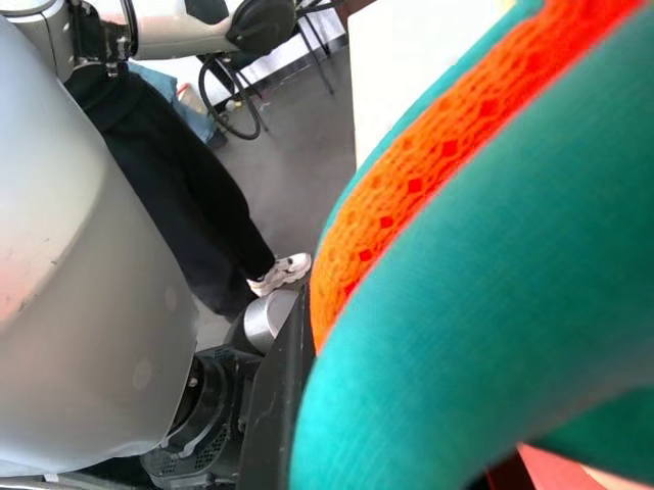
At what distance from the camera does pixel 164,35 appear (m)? About 0.346 m.
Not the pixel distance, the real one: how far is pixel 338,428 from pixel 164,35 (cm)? About 38.3 cm.
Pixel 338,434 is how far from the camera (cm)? About 5.5 cm.
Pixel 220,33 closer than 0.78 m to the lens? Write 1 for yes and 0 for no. 1
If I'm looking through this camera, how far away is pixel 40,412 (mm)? About 149 mm.
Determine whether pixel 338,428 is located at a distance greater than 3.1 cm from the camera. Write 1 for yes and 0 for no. 1
